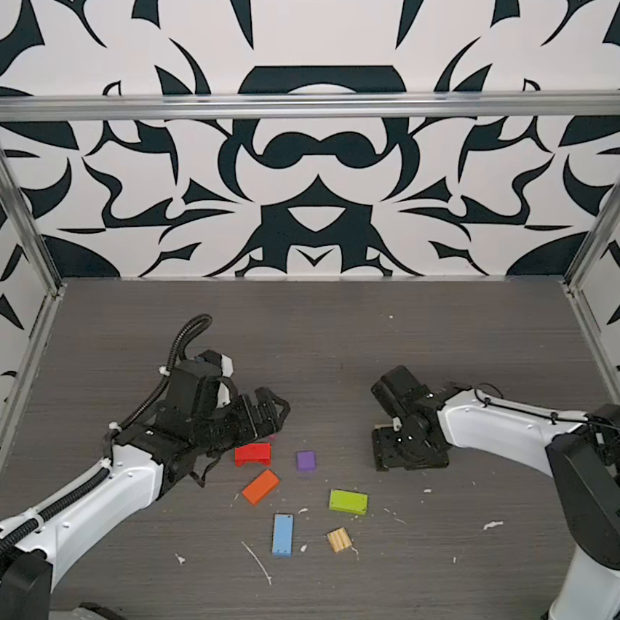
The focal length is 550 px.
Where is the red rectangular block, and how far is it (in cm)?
(259, 452), 93.7 cm
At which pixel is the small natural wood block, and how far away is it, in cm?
(339, 538), 86.0 cm
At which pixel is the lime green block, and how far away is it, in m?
(341, 501), 0.901 m
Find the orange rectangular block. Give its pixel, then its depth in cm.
(265, 482), 92.7 cm
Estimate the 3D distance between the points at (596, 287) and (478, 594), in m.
0.772
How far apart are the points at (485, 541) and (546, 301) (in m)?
0.612
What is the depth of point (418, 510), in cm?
90.8
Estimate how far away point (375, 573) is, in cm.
84.2
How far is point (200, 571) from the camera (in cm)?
85.2
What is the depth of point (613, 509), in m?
0.488
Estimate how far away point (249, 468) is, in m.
0.943
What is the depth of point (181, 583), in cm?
84.3
